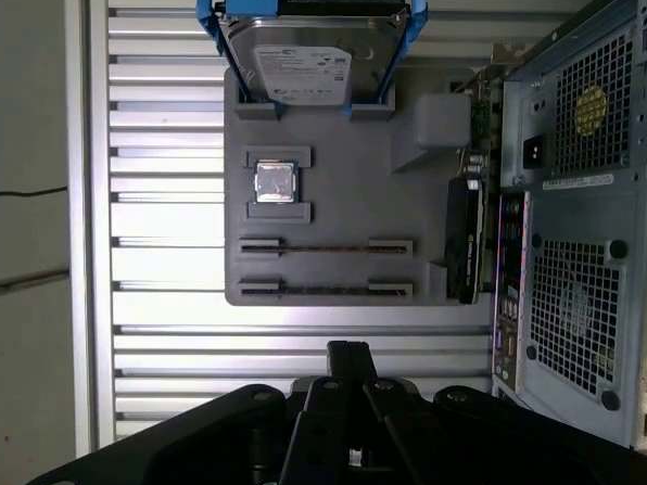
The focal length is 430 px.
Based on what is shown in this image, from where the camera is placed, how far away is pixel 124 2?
0.36 metres

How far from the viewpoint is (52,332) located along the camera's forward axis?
114.8cm

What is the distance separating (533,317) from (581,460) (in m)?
0.25

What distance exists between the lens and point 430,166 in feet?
1.21

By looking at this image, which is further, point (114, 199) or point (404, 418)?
point (114, 199)

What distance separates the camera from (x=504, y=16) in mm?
370

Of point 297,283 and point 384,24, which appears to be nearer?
point 384,24

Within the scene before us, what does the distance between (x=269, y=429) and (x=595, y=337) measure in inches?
8.70

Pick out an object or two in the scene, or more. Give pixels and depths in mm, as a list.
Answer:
- gray holder (427,269): 372 mm
- table (154,334): 377 mm

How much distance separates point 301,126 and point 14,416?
1287mm

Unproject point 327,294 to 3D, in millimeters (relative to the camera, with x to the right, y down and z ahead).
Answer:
(3, 44, 366)

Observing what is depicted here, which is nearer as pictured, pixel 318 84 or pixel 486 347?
pixel 318 84

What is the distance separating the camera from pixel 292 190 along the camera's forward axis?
1.165ft

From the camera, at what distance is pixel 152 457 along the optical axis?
0.276ft

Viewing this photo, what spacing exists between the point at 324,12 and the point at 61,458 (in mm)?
1382

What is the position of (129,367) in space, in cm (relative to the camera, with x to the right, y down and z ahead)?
(-17.3, 11.1, 37.8)

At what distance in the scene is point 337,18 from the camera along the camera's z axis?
22.0cm

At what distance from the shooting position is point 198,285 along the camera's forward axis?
0.38 m
